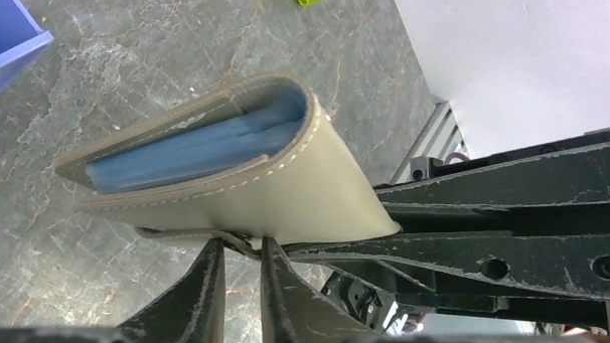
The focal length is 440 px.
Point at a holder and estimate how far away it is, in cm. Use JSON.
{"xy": [247, 186], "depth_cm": 10.3}
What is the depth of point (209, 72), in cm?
34.2
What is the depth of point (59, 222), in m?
0.251
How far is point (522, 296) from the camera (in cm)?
16.7
